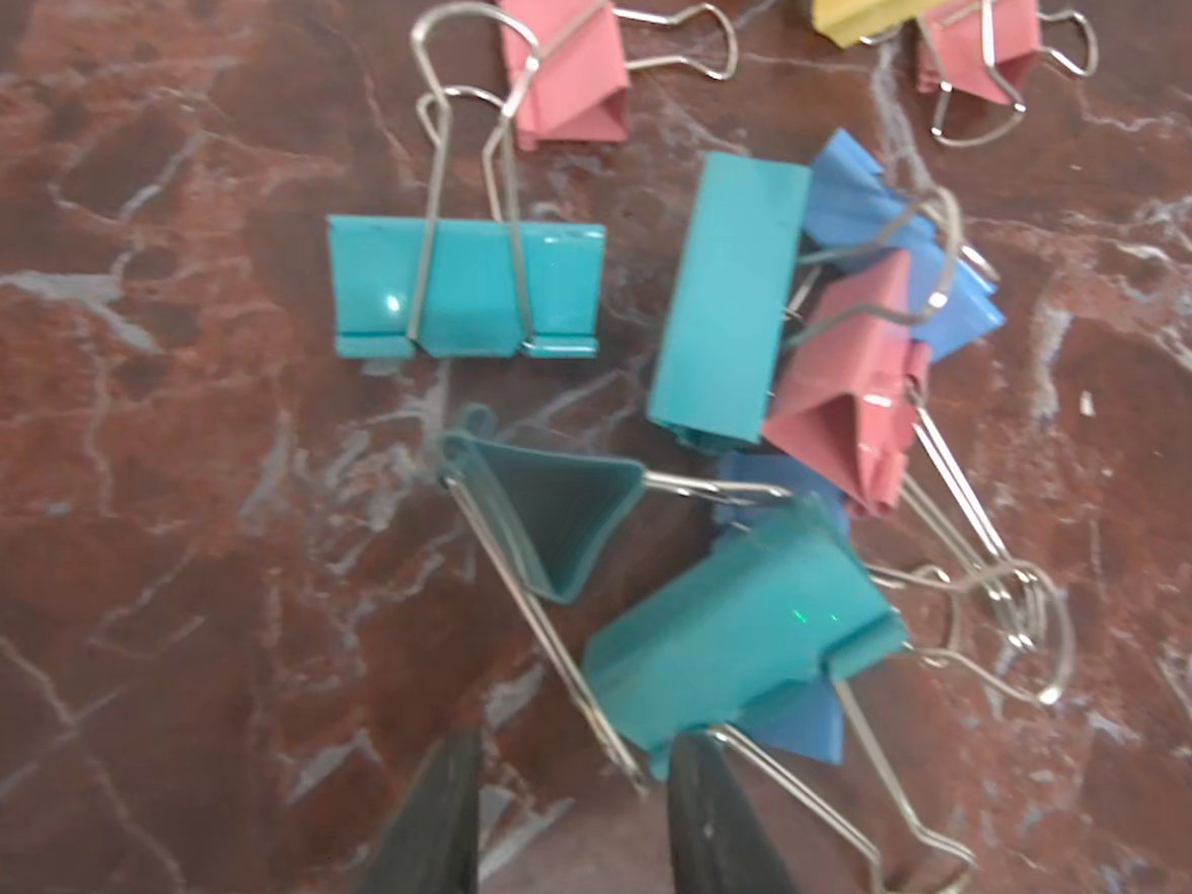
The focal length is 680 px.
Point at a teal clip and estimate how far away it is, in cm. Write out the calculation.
Pixel: (741, 244)
Edge pixels: (673, 291), (783, 314)
Size in the image = sqrt((783 - 673)**2 + (314 - 291)**2) = 112 px
Real size ~ 2.0 cm
Distance from the camera = focal length * real size / size in the image = 680 * 2.0 / 112 = 12.1 cm
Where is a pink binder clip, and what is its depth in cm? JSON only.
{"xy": [849, 396], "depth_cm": 12.2}
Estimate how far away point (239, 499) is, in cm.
12.7
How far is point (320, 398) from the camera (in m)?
0.134
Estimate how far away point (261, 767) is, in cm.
11.9
